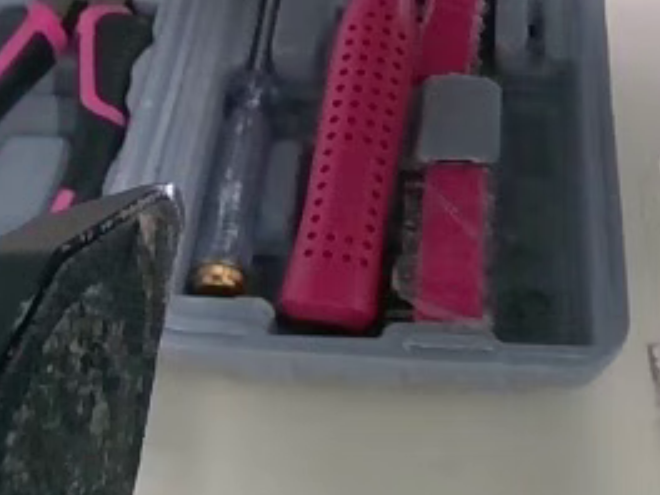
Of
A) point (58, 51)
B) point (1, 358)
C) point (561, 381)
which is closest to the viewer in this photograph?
point (1, 358)

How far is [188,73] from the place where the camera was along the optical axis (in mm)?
270

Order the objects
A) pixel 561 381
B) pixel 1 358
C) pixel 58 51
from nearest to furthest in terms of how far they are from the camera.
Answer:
pixel 1 358 < pixel 561 381 < pixel 58 51

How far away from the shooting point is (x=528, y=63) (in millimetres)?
271

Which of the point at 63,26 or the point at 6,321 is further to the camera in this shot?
the point at 63,26

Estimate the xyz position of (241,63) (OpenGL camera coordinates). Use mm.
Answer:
(-24, 51, -274)

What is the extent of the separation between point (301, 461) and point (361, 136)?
7.9 cm

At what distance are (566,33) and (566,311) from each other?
8.7 centimetres

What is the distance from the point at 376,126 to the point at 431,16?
0.045 metres

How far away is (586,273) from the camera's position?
234 mm

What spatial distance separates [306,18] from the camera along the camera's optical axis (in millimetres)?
281

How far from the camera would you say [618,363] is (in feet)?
0.779

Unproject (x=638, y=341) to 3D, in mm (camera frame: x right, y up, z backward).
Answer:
(76, -23, -240)

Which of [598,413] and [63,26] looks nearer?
[598,413]

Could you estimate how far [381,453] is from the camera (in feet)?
0.754

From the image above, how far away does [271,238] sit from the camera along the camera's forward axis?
250mm

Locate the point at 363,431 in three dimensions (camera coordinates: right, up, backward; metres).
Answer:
(0.008, -0.042, -0.232)

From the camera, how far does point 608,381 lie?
236 mm

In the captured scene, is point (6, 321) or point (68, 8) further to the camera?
point (68, 8)

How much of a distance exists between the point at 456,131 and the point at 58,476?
0.189 m

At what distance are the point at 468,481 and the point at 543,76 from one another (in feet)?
0.367

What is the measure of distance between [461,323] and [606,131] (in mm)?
69

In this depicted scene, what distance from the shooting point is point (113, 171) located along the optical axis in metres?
0.255
